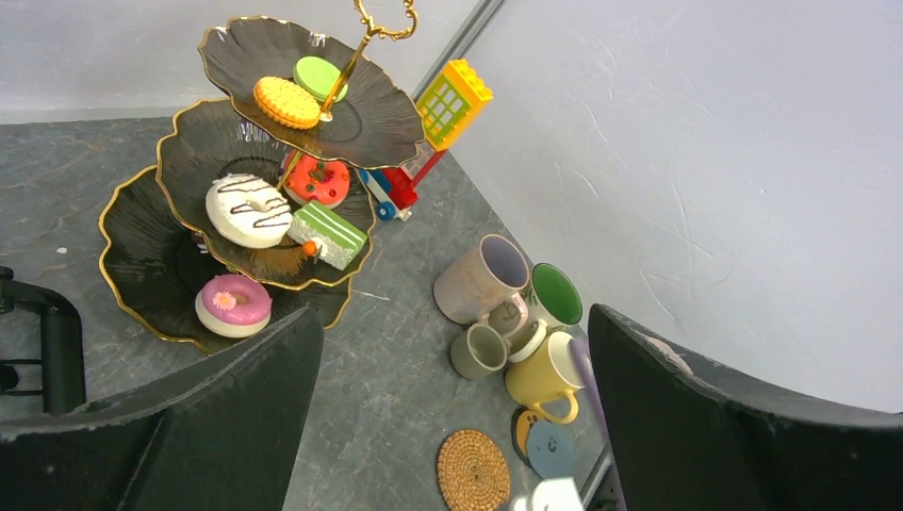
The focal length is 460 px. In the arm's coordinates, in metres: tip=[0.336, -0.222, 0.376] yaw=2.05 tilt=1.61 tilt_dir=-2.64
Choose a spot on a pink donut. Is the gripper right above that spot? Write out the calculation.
Pink donut: pixel (234, 303)
Going straight down, the gripper lands: below the image
Offset right in the image ≈ -0.044 m
Offset up in the image ≈ 0.174 m
Image right, in the arm's axes = (cos(yaw), sin(yaw)) = (cos(2.05), sin(2.05)) = (-0.461, 0.887)
Image up, in the arm's axes = (-sin(yaw), cos(yaw)) = (-0.887, -0.461)
Move = offset right × image right + offset up × image up = -0.044 × (-0.461, 0.887) + 0.174 × (-0.887, -0.461) = (-0.134, -0.119) m
Goal = tip + move = (0.336, -0.222) + (-0.134, -0.119) = (0.202, -0.341) m
Distance to move = √((-0.134)² + (-0.119)²) = 0.179 m
Lined up (within 0.02 m)? 0.179 ≥ 0.02, so no
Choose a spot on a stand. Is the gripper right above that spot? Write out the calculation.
Stand: pixel (138, 250)
Going straight down, the gripper lands: below the image
Offset right in the image ≈ -0.138 m
Offset up in the image ≈ 0.208 m
Image right, in the arm's axes = (cos(yaw), sin(yaw)) = (cos(2.05), sin(2.05)) = (-0.461, 0.887)
Image up, in the arm's axes = (-sin(yaw), cos(yaw)) = (-0.887, -0.461)
Move = offset right × image right + offset up × image up = -0.138 × (-0.461, 0.887) + 0.208 × (-0.887, -0.461) = (-0.121, -0.218) m
Goal = tip + move = (0.336, -0.222) + (-0.121, -0.218) = (0.215, -0.440) m
Distance to move = √((-0.121)² + (-0.218)²) = 0.249 m
Lined up (within 0.02 m)? 0.249 ≥ 0.02, so no
